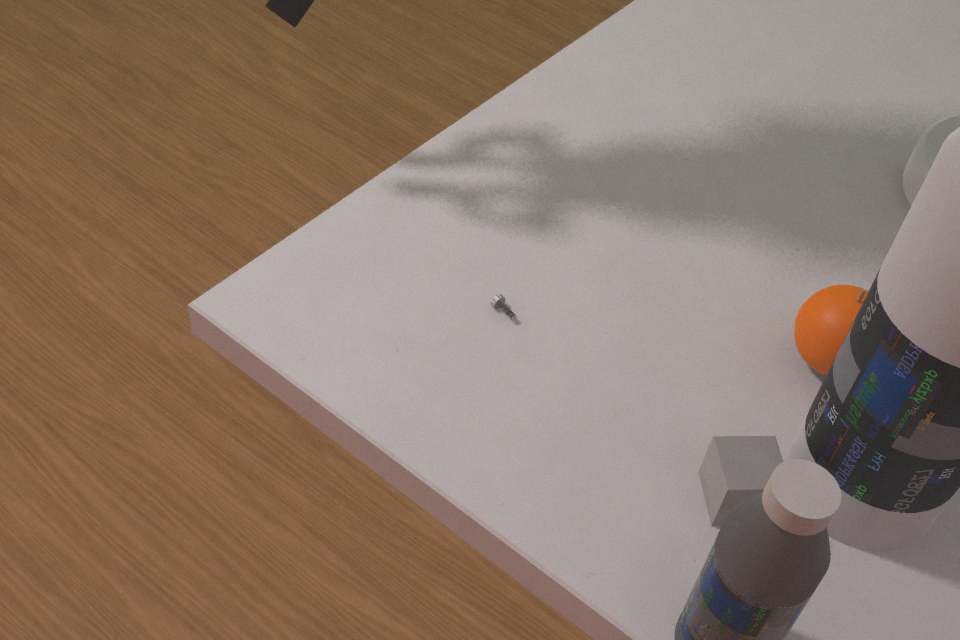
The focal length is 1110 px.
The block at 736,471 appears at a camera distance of 605 millimetres.
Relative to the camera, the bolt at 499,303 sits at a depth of 715 millimetres.
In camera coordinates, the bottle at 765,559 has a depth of 482 millimetres.
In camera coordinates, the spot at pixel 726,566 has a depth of 499 millimetres.
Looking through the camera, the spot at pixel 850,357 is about 565 millimetres away.
